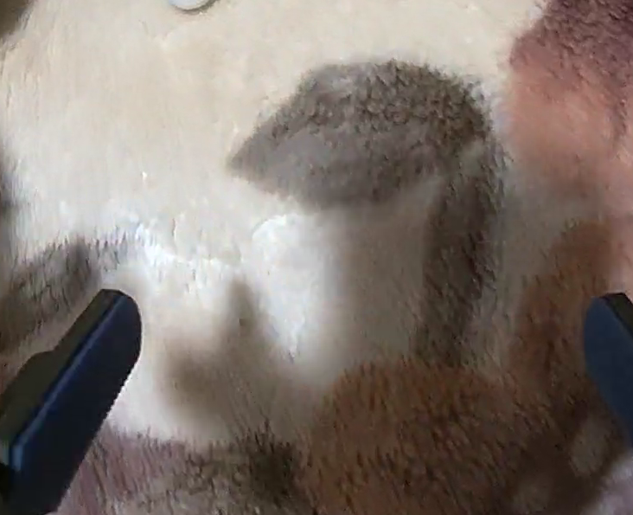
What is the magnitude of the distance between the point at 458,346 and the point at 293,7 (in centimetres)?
12.6

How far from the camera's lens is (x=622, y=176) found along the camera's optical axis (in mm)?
147

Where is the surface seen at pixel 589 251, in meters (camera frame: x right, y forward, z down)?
(0.084, 0.151, 0.001)

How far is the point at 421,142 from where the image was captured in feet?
0.523

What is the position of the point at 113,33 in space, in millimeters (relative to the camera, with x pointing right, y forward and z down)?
(-83, 188, -85)

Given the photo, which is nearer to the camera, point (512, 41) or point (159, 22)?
point (512, 41)

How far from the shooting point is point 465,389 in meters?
0.160

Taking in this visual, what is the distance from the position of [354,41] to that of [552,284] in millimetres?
101

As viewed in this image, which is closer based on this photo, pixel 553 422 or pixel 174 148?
pixel 553 422

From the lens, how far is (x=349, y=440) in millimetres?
166

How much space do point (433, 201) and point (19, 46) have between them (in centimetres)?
18.7

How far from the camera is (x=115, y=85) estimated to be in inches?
7.41

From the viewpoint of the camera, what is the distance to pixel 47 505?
0.075 m

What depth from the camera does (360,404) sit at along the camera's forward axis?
0.167m

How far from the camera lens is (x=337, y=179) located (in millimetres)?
166

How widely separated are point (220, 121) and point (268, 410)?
3.92 inches

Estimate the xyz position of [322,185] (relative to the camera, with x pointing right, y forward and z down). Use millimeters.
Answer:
(2, 168, -23)

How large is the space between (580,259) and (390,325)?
63 millimetres

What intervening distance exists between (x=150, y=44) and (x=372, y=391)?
147mm

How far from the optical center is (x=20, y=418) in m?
0.075

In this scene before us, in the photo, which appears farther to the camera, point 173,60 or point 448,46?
point 173,60
